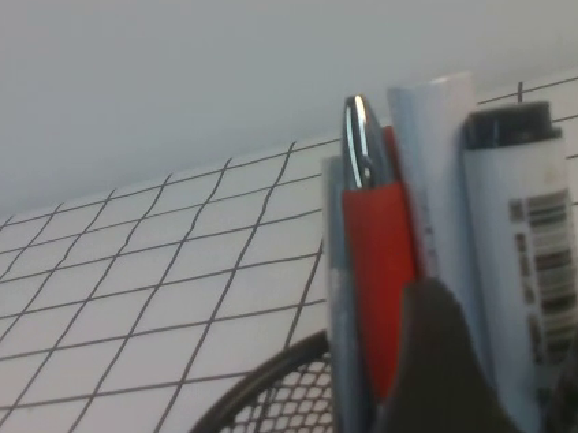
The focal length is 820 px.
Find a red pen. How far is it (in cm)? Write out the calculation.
Location: (373, 201)
Opposite edges: (349, 250), (411, 241)
Size in pixels = sqrt((411 - 349)^2 + (250 - 241)^2) = 63 px
Actual size: about 1.1 cm
Depth = focal length * actual size / size in pixels = 820 * 1.1 / 63 = 14.3 cm
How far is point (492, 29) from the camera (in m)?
0.501
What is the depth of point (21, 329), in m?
0.513
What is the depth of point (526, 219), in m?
0.127
